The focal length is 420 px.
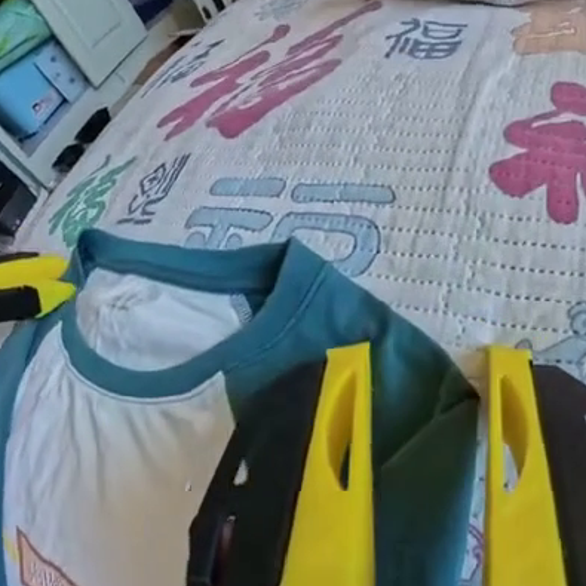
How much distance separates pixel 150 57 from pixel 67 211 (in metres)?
2.049

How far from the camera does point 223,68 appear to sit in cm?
45.6

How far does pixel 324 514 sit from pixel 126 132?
50.7cm

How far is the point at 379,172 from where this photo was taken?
0.240 m

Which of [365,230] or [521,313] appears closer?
[521,313]

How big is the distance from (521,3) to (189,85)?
35.8 cm

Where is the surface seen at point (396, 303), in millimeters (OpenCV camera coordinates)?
(47, 4, 190)

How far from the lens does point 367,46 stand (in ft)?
1.094

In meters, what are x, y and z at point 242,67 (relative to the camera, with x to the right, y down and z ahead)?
(-0.066, -0.238, 0.431)

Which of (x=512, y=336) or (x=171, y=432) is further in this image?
(x=171, y=432)

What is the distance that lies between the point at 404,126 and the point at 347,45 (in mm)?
152

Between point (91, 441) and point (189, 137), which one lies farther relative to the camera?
point (189, 137)

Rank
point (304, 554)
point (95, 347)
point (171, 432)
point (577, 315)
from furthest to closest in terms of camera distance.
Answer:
1. point (95, 347)
2. point (171, 432)
3. point (577, 315)
4. point (304, 554)

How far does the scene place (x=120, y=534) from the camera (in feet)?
0.624

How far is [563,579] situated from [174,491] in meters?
0.182

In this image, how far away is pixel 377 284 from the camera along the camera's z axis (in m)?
0.200

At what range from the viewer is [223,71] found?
448 millimetres

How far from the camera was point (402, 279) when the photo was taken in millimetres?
195

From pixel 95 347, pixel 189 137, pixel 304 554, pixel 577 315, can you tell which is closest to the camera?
pixel 304 554

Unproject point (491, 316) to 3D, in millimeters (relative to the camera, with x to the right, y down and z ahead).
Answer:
(84, 9, 164)

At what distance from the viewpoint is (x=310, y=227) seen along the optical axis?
23.9 cm

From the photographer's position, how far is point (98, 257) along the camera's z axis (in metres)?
0.315

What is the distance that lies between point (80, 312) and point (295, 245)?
18.0cm
